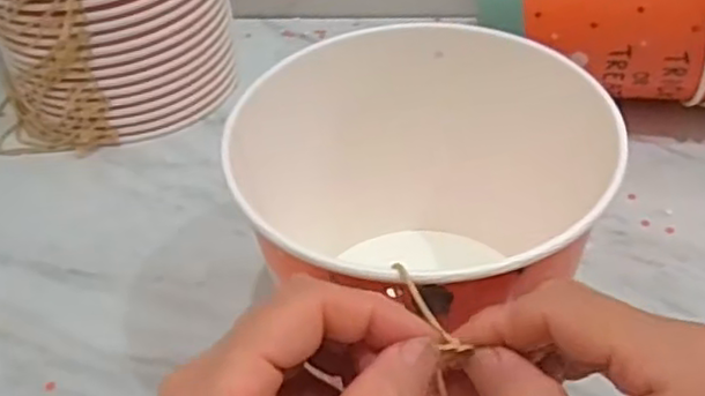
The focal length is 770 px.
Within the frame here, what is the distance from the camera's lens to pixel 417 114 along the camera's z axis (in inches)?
15.80

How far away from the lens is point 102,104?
1.710 feet

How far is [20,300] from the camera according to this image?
445 mm

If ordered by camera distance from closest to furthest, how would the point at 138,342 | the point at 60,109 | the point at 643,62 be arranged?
the point at 138,342 → the point at 643,62 → the point at 60,109

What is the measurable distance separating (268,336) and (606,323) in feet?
0.322

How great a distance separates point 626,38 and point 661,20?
0.021 meters

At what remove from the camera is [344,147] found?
39.7cm

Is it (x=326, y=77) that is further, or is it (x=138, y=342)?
(x=138, y=342)

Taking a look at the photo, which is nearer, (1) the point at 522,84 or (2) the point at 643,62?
(1) the point at 522,84

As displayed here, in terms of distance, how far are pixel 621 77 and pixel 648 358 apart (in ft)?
1.002

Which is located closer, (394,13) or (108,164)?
(108,164)

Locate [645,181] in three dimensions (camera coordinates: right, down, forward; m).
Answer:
(0.183, -0.010, 0.479)

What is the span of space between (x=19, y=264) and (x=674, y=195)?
15.80 inches

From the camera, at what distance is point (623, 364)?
0.217 metres

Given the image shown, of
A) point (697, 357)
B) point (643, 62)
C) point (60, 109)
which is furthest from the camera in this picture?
point (60, 109)

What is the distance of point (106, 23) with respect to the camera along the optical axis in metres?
0.490

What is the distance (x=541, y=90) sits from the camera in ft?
1.305

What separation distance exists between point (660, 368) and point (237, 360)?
11.8 cm

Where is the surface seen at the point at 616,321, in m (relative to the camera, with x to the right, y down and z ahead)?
(0.076, 0.036, 0.220)

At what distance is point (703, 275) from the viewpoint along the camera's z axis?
0.424 m

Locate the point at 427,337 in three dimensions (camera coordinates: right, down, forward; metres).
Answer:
(0.024, 0.044, 0.243)

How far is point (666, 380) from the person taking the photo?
0.680 feet

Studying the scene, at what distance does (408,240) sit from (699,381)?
0.847 feet
